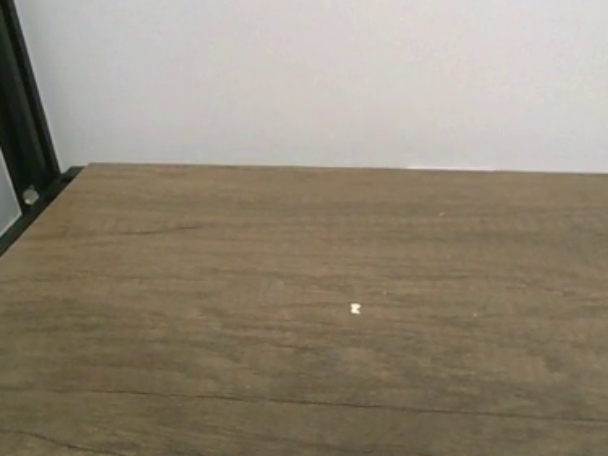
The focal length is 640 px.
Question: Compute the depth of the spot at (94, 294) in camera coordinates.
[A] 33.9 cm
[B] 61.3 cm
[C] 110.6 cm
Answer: A

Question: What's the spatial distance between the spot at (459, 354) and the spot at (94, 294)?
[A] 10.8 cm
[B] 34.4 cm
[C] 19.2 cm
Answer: C

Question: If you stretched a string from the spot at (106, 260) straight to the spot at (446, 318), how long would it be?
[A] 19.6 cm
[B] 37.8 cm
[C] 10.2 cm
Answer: A

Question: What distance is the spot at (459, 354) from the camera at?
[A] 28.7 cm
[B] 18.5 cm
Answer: A

